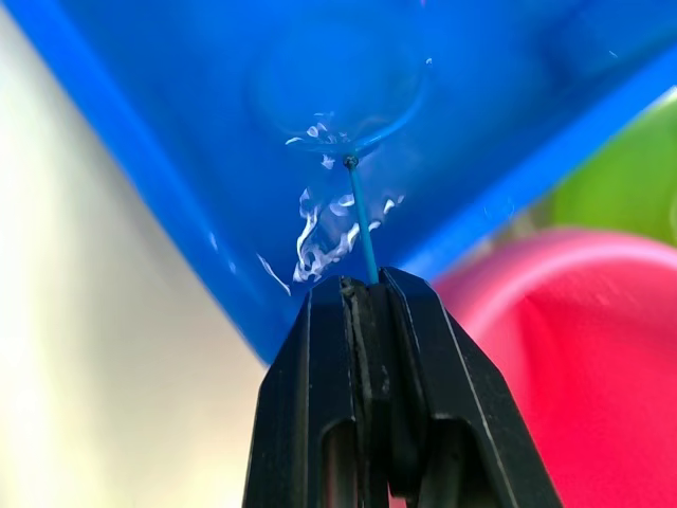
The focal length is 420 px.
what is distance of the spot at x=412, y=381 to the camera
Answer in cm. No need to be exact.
6 centimeters
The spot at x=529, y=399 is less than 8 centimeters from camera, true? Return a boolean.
false
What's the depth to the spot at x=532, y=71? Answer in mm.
183 millimeters
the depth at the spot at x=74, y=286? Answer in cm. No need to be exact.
16 centimeters
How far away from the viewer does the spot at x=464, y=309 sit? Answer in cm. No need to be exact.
10 centimeters
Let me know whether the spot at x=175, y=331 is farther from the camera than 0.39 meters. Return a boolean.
false
